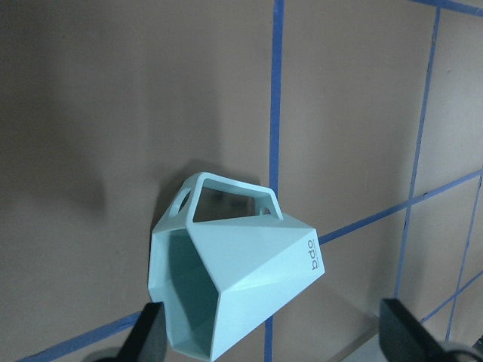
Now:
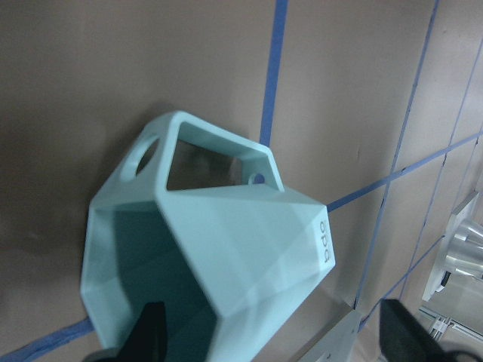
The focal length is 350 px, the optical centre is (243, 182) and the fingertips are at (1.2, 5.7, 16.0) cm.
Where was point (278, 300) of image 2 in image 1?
[267, 290]
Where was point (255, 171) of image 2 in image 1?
[263, 206]
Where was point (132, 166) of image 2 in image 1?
[176, 207]
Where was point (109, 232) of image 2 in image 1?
[164, 249]
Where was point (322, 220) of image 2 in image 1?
[310, 239]
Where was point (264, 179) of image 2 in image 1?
[269, 211]
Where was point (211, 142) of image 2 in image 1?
[229, 189]
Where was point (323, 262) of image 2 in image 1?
[310, 269]
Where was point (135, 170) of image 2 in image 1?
[178, 209]
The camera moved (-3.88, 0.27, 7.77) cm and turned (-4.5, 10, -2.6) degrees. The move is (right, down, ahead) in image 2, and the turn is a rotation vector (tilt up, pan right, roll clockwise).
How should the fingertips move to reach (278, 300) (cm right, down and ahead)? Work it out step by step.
In image 1: (267, 290)
Lens distortion: small
With the camera's turn undone = (267, 290) rotated by (4.5, -10, 2.6) degrees = (202, 260)
Parallax in x = 202 - 278 = -76 px
Pixels from centre = 202 - 243 = -41 px
Depth = (focal length * move right - pixels from centre * move ahead) / parallax = (350 * (-3.88) - (-41) * 7.77) / (-76) = (-1358 - (-318.57)) / (-76) = -1039.43 / (-76) = 13.7 cm
Right of the camera = (x - centre x) * depth / focal length = (278 - 243) * 13.7 / 350 = 1.4 cm
Down from the camera = (y - centre y) * depth / focal length = (300 - 182) * 13.7 / 350 = 4.6 cm
From the fingertips = (right, down, depth) - fingertips = (1.4, 4.6, 13.7) - (1.2, 5.7, 16.0) = (0.2, -1.1, -2.3) cm
Is that point where the fingertips would close? maybe
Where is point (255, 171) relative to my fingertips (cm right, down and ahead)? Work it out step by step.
In image 1: (263, 206)
Lens distortion: small
With the camera's turn undone = (263, 206) rotated by (4.5, -10, 2.6) degrees = (201, 178)
Parallax in x = 201 - 255 = -54 px
Pixels from centre = 201 - 243 = -42 px
Depth = (focal length * move right - pixels from centre * move ahead) / parallax = (350 * (-3.88) - (-42) * 7.77) / (-54) = (-1358 - (-326.34)) / (-54) = -1031.66 / (-54) = 19.1 cm
Right of the camera = (x - centre x) * depth / focal length = (255 - 243) * 19.1 / 350 = 0.7 cm
Down from the camera = (y - centre y) * depth / focal length = (171 - 182) * 19.1 / 350 = -0.6 cm
From the fingertips = (right, down, depth) - fingertips = (0.7, -0.6, 19.1) - (1.2, 5.7, 16.0) = (-0.5, -6.3, 3.1) cm
Is that point where the fingertips would close? no
